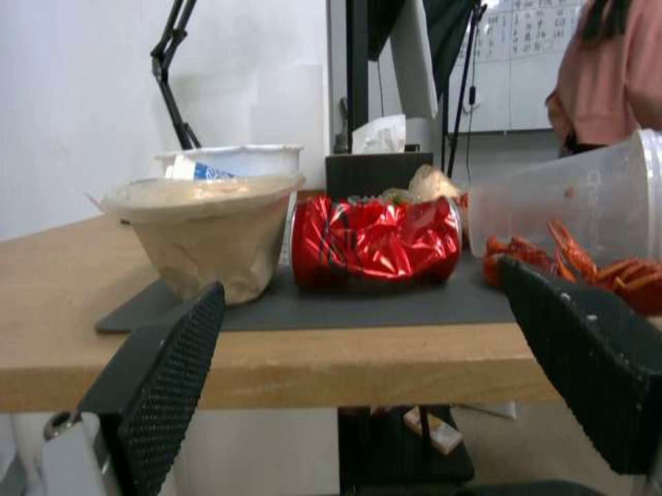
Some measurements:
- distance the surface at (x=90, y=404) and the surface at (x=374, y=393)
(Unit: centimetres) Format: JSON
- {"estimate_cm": 14.5}
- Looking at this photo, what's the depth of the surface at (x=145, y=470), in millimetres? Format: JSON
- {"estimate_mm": 75}
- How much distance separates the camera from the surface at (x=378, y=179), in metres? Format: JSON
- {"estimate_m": 0.729}
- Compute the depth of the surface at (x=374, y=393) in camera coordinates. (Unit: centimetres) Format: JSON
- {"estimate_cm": 19.1}
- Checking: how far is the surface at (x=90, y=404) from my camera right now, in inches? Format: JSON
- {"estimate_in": 2.8}
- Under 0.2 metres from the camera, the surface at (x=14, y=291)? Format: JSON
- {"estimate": false}
